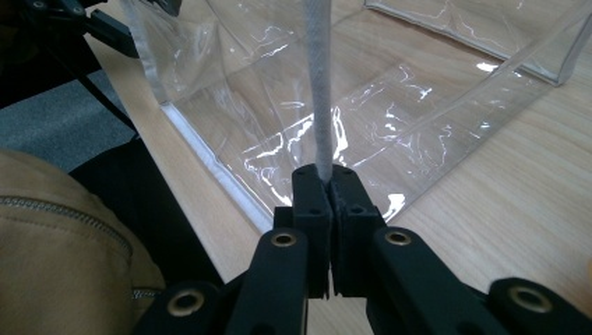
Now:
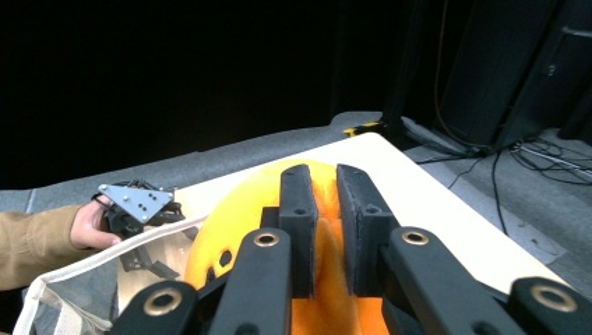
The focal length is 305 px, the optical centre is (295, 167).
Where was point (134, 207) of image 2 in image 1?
out of view
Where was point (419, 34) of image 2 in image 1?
out of view
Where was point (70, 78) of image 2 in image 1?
out of view
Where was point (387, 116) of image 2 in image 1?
out of view
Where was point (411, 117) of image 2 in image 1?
out of view
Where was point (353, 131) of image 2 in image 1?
out of view
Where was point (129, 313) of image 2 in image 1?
on the gripper
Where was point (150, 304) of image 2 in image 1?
on the gripper
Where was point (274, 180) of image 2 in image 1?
moved
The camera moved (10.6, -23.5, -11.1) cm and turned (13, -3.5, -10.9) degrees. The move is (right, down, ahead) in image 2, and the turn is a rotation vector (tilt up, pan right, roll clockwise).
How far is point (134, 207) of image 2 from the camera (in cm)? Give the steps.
In image 1: out of view, so can't triangulate
Depth by eye ≈ 40.2 cm
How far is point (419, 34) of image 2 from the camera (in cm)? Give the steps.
In image 1: out of view, so can't triangulate
Depth by eye ≈ 148.1 cm
